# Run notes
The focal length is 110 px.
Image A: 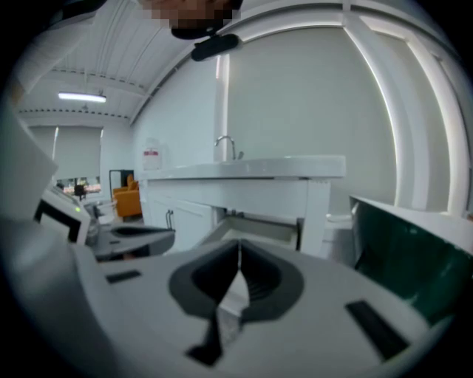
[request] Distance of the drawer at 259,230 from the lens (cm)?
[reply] Approximately 37 cm.
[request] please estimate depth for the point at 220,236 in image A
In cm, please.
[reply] Depth: 36 cm.
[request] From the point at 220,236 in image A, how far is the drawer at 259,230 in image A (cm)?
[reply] The distance is about 14 cm.
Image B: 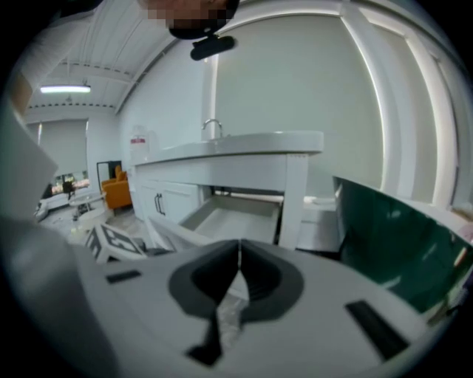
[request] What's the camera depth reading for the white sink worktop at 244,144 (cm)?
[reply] Looks like 27 cm.
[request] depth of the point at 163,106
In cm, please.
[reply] About 105 cm.
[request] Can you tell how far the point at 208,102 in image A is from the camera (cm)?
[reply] Looks like 93 cm.
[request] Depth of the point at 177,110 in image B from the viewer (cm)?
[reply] I'd say 96 cm.
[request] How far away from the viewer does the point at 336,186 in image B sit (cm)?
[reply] I'd estimate 35 cm.
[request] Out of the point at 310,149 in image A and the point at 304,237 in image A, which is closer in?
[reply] The point at 304,237 in image A, it seems.
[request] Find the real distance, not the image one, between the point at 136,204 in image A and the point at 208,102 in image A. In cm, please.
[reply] It's about 215 cm.
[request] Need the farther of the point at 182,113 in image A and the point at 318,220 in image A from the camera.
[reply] Probably the point at 182,113 in image A.
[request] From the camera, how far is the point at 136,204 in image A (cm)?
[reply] 166 cm, roughly.
